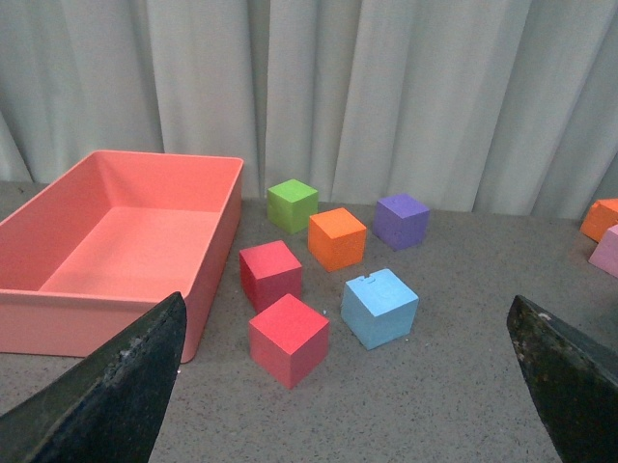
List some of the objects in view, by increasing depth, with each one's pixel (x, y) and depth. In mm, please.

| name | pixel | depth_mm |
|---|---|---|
| red cube | [288, 339] | 372 |
| light blue cube | [379, 308] | 415 |
| red cube | [270, 271] | 452 |
| orange cube | [336, 238] | 522 |
| purple cube | [401, 221] | 575 |
| pink cube | [604, 257] | 592 |
| green cube | [291, 203] | 594 |
| pink plastic bin | [120, 232] | 603 |
| orange cube | [603, 215] | 646 |

